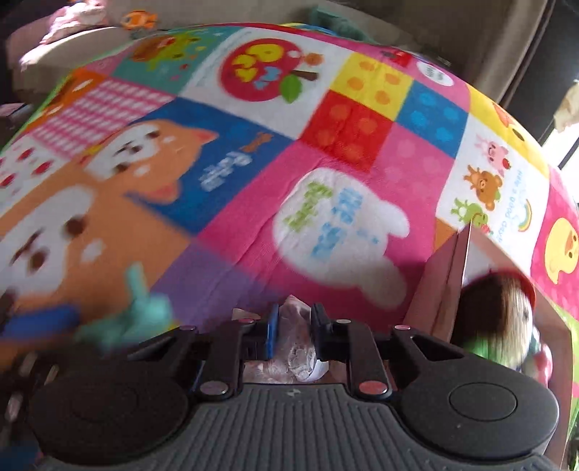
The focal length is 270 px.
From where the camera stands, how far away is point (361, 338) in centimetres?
8.3

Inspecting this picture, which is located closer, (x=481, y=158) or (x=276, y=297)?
(x=276, y=297)

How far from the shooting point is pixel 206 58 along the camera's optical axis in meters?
0.336

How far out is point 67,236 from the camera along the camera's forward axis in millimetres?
161

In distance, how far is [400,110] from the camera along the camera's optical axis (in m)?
0.318

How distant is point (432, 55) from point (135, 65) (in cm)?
92.2

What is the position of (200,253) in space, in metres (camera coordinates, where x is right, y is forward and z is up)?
(-0.068, 0.191, -0.006)

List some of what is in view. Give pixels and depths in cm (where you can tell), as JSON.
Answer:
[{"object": "crumpled tissue", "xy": [299, 348]}, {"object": "pink box", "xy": [445, 290], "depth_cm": 16.0}]

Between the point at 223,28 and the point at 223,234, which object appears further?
the point at 223,28

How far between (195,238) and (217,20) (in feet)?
3.962

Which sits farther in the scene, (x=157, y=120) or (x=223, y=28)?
(x=223, y=28)

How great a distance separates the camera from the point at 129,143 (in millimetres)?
245

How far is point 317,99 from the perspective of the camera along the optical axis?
0.324m

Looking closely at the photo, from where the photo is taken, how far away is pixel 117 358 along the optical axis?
60 millimetres

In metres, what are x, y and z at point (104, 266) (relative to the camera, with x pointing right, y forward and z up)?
(-0.137, 0.160, -0.016)

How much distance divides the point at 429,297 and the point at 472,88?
439 mm

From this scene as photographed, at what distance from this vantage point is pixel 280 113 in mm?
326

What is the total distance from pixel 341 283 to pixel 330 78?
286mm
